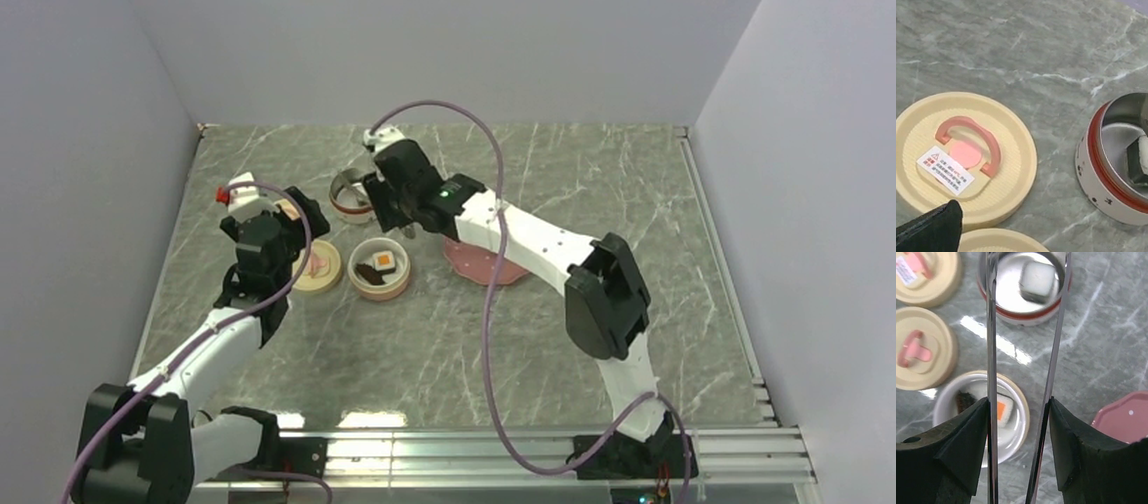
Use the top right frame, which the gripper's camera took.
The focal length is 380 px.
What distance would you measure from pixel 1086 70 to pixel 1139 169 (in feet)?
0.437

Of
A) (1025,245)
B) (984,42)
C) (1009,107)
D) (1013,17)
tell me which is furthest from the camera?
(1013,17)

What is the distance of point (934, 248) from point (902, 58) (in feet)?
0.879

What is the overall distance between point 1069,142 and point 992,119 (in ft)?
0.249

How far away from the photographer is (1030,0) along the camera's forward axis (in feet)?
1.462

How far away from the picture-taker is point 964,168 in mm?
302

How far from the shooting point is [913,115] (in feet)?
1.046

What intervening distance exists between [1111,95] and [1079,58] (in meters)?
0.054

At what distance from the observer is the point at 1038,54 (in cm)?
40.8

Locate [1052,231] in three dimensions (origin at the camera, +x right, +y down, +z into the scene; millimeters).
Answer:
(25, 87, 312)

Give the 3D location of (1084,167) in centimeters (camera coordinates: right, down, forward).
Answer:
(5.3, 3.5, 31.9)

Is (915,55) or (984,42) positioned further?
(984,42)

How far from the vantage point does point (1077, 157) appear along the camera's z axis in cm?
33.8

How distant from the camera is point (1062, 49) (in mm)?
420

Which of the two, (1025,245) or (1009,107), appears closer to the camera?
(1025,245)

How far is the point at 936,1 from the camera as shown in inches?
16.13

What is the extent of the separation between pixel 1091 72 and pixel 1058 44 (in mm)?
47

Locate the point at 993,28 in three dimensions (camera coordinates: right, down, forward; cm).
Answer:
(-2.7, -9.8, 41.0)

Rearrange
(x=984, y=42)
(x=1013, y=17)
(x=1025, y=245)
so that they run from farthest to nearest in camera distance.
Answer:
(x=1013, y=17) > (x=984, y=42) > (x=1025, y=245)

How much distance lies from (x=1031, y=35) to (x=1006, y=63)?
0.163 ft

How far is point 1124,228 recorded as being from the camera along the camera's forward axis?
328 mm

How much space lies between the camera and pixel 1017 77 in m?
0.386

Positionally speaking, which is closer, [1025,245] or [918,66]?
[1025,245]
